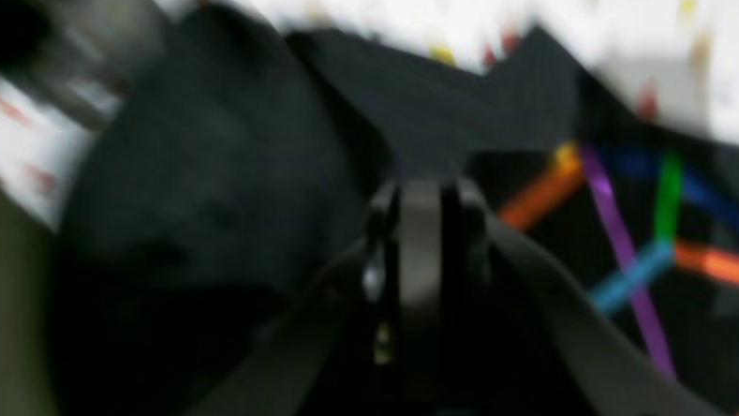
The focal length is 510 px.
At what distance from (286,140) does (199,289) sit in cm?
8.0

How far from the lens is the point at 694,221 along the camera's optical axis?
7.48 inches

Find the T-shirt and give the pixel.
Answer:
[212,173]

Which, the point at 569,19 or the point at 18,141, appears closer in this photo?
the point at 569,19

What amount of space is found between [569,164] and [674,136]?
1.70 inches

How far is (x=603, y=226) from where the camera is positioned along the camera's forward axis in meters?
0.199

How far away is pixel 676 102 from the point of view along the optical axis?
19.4 centimetres

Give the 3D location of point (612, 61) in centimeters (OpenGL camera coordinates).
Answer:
(10.0, 6.1, -20.3)

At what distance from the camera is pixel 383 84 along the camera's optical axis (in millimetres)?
233

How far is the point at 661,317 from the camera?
18.9cm

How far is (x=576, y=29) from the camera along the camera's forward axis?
209mm

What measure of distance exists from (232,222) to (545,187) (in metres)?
0.143

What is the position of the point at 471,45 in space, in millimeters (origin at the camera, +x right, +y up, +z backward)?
(45, 71, -223)

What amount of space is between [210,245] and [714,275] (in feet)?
0.720

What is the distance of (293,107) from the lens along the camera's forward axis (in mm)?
244

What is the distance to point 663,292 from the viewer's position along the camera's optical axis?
0.190 m
